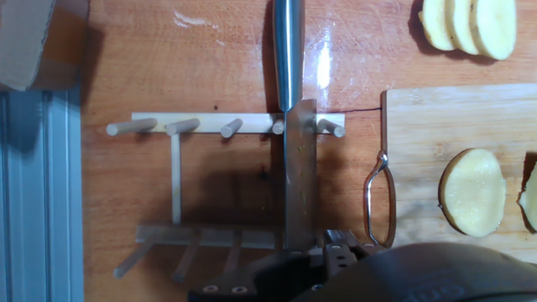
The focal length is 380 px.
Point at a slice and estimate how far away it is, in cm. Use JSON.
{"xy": [472, 192], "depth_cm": 37.3}
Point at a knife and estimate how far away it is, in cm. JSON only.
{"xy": [299, 175], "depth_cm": 32.8}
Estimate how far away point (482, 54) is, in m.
0.361
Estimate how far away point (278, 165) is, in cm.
39.9
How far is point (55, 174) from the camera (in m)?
0.402
